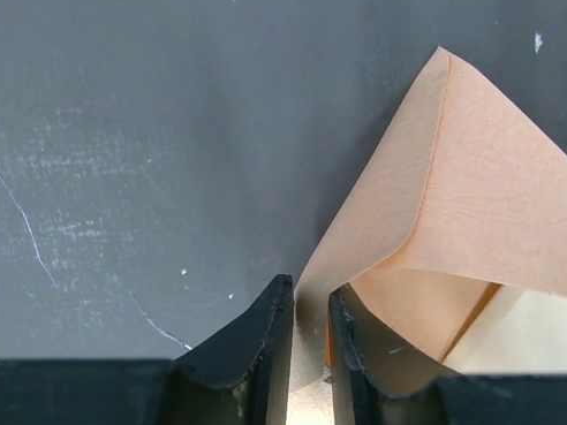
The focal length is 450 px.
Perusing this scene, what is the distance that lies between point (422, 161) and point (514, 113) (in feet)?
0.142

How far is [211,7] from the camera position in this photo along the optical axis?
15.1 centimetres

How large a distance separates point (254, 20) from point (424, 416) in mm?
144

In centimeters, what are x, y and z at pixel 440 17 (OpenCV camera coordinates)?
(5.4, -6.7, 15.3)

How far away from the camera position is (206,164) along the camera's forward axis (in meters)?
0.167

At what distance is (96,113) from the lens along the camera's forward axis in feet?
0.529

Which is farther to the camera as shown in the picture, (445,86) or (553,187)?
(445,86)

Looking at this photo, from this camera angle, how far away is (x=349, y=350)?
0.272 ft

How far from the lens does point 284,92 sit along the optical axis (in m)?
0.160

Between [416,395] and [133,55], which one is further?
[133,55]

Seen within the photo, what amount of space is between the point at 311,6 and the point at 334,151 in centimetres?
5.0

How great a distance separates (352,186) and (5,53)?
12.7 centimetres

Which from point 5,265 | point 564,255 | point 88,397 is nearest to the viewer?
point 88,397

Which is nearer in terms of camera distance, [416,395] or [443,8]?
[416,395]

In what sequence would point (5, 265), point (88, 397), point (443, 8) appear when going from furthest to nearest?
point (5, 265) → point (443, 8) → point (88, 397)

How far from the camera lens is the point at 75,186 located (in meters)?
0.169

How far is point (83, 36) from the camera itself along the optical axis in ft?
0.504

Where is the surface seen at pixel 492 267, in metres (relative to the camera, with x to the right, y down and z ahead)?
(0.057, 0.015, 0.119)

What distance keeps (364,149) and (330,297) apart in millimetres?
67

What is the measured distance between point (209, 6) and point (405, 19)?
6.6 centimetres

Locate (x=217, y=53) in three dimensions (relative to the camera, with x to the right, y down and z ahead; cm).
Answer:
(-2.2, -5.4, 15.6)

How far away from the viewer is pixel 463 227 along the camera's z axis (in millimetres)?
127

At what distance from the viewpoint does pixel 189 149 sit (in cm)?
16.5
